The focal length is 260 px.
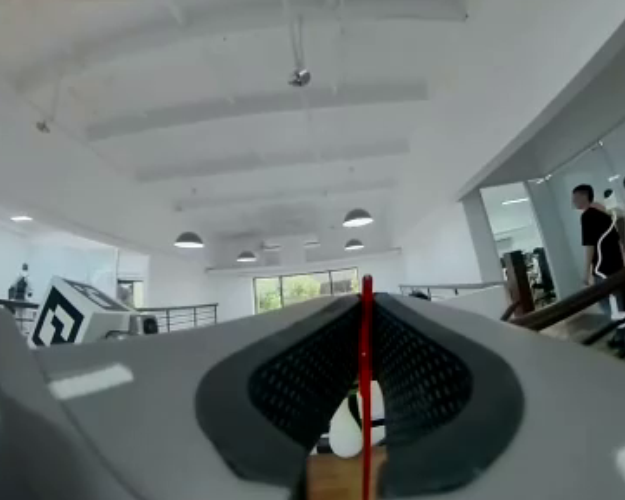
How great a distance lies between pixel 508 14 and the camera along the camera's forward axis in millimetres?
1124

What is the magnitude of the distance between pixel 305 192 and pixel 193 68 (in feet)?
13.045

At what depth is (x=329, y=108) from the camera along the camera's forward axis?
349.9cm

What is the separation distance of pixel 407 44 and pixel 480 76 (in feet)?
3.447

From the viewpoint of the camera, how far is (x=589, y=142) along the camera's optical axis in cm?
224.0

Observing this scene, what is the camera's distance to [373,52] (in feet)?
8.043

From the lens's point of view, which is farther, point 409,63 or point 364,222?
point 364,222

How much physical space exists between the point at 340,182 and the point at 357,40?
3.780 m

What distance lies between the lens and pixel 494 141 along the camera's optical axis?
6.272ft

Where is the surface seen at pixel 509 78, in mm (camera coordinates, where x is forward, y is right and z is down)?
(1420, 1599, -1325)

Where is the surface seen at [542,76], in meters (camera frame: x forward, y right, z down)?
(1.082, 1.578, -1.107)

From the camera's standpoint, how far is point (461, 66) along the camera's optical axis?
6.795 ft

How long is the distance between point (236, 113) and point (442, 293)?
4828 millimetres

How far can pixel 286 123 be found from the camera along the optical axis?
3862mm

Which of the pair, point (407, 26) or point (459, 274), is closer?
point (407, 26)

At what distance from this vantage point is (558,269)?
3196 mm

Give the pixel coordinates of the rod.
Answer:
(366, 409)
